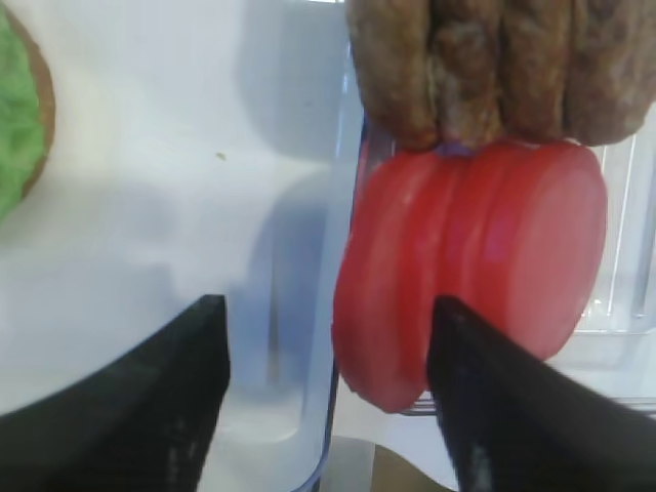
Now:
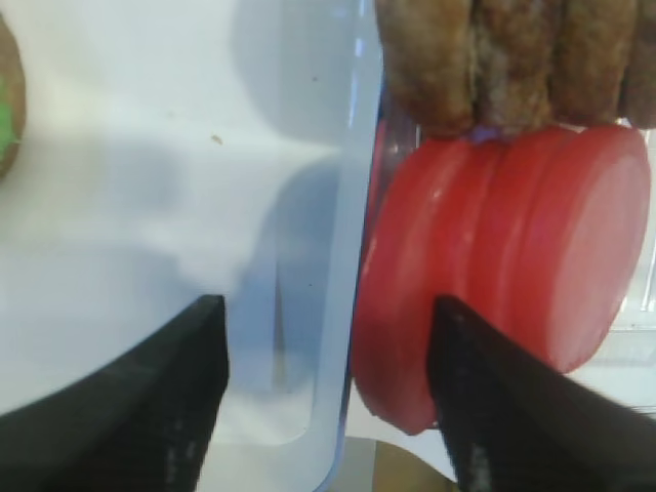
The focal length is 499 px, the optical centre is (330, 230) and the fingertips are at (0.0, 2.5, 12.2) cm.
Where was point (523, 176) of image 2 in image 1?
[482, 184]
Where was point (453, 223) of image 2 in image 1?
[422, 225]
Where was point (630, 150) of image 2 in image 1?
[582, 164]
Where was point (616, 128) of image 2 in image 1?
[566, 145]
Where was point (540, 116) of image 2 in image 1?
[491, 131]
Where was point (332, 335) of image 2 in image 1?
[322, 338]
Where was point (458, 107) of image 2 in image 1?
[421, 121]
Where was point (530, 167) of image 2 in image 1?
[488, 176]
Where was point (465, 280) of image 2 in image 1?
[433, 275]
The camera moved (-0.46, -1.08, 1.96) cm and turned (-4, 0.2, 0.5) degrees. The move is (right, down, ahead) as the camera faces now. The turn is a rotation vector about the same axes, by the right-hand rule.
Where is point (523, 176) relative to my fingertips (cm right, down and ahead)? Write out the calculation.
Match in image 1: (482, 184)
Lens distortion: small
With the camera's turn undone = (482, 184) rotated by (4, -0.2, -0.5) degrees = (481, 147)
Shift in x = 481 - 523 = -42 px
Pixels from centre = 481 - 330 = 151 px
Depth = (focal length * move right - pixels from centre * move ahead) / shift = (499 * (-0.46) - 151 * 1.96) / (-42) = (-229.54 - 295.96) / (-42) = -525.5 / (-42) = 12.5 cm
Right of the camera = (x - centre x) * depth / focal length = (523 - 330) * 12.5 / 499 = 4.8 cm
Down from the camera = (y - centre y) * depth / focal length = (176 - 230) * 12.5 / 499 = -1.4 cm
Offset = (right, down, depth) - fingertips = (4.8, -1.4, 12.5) - (0.0, 2.5, 12.2) = (4.8, -3.9, 0.3) cm
Between the fingers? no
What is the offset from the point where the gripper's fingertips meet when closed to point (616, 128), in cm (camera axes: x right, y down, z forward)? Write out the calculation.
Match in image 1: (566, 145)
Lens distortion: small
With the camera's turn undone = (566, 145) rotated by (4, -0.2, -0.5) degrees = (566, 107)
Shift in x = 566 - 616 = -50 px
Pixels from centre = 566 - 330 = 236 px
Depth = (focal length * move right - pixels from centre * move ahead) / shift = (499 * (-0.46) - 236 * 1.96) / (-50) = (-229.54 - 462.56) / (-50) = -692.1 / (-50) = 13.8 cm
Right of the camera = (x - centre x) * depth / focal length = (616 - 330) * 13.8 / 499 = 7.9 cm
Down from the camera = (y - centre y) * depth / focal length = (128 - 230) * 13.8 / 499 = -2.8 cm
Offset = (right, down, depth) - fingertips = (7.9, -2.8, 13.8) - (0.0, 2.5, 12.2) = (7.9, -5.3, 1.6) cm
Between the fingers? no
